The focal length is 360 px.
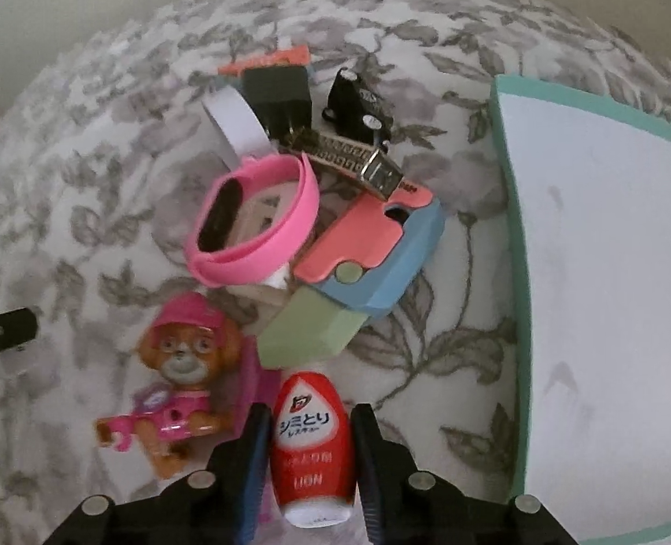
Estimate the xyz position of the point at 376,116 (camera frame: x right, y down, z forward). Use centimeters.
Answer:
(2.2, -8.0, 16.8)

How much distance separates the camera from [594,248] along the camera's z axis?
0.487 feet

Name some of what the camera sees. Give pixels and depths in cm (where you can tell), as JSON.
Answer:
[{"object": "pink wristband", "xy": [253, 214], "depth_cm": 15.7}, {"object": "white cap", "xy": [318, 516]}, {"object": "pastel case", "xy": [370, 243], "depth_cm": 14.6}, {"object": "black charger", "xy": [277, 92], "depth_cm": 18.3}, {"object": "pink cap", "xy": [190, 308], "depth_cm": 13.5}, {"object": "black toy car", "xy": [358, 97], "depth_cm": 17.2}]

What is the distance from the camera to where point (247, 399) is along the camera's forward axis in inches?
5.19

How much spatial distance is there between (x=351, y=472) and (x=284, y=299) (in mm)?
80

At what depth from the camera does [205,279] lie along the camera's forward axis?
13.6 centimetres

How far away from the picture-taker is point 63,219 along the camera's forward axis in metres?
0.226

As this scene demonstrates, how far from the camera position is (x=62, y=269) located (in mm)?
204

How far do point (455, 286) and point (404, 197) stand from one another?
0.046m

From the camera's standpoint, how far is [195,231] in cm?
13.9

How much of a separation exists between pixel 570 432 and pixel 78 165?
0.398 meters

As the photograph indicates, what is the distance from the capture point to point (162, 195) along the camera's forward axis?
8.26 inches

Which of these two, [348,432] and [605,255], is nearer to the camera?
[348,432]

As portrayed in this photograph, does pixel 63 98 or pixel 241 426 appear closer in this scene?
pixel 241 426

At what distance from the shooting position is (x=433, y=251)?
16.4cm

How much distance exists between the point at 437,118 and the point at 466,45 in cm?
9.7

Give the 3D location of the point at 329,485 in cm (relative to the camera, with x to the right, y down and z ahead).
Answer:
(-0.1, 5.8, 8.5)

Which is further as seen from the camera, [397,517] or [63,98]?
[63,98]
